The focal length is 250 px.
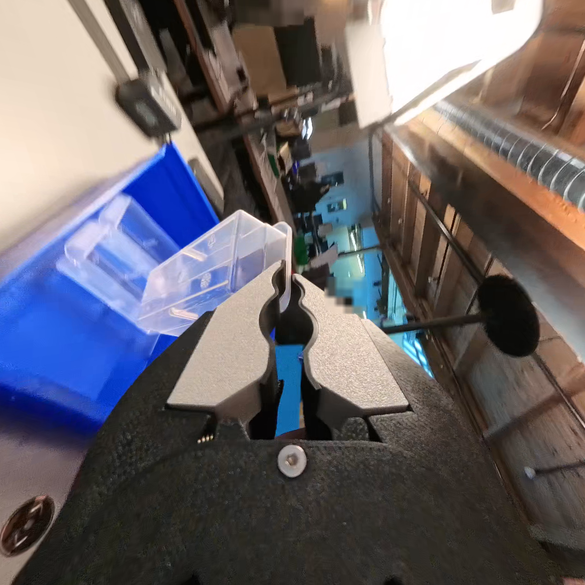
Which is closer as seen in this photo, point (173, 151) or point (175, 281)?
point (175, 281)

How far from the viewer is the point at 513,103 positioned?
2735 mm

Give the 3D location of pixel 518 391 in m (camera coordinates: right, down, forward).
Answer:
(3.395, 1.483, 3.693)

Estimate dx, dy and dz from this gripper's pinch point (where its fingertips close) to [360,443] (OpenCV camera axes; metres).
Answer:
(0.016, 0.048, -0.099)

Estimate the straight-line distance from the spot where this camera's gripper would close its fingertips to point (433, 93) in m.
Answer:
0.43

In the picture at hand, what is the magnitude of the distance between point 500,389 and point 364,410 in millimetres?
5557

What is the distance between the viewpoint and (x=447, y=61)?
316 millimetres

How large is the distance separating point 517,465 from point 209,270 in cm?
607.3

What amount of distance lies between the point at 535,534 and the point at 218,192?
19.323 ft

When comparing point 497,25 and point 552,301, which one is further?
point 552,301

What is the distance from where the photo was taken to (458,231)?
416.1 centimetres

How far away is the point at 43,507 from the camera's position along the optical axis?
20.5 centimetres

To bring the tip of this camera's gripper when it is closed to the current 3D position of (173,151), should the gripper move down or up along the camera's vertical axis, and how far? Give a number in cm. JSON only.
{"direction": "up", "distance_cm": 16.8}

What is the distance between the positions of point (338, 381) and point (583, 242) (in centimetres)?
270.7

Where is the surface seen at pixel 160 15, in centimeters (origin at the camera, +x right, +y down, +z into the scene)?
(-65.1, -136.5, 120.9)

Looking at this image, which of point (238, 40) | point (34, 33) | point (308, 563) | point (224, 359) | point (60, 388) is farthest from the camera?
point (238, 40)

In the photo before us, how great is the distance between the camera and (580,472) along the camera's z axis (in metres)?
2.85

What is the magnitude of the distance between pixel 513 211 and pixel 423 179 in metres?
3.26

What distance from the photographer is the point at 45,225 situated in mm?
239

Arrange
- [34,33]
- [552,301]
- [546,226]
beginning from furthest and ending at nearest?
1. [546,226]
2. [552,301]
3. [34,33]

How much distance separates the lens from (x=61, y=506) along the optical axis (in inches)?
8.51

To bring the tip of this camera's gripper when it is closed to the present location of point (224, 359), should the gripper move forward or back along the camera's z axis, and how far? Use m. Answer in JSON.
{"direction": "back", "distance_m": 0.076}

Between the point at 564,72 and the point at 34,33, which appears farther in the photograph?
the point at 564,72

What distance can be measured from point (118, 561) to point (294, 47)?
186.9 cm

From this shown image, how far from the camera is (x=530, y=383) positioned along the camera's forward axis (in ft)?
11.15

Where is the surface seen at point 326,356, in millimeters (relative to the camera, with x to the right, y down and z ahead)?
(11, 21, 79)

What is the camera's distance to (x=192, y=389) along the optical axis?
6.8 centimetres
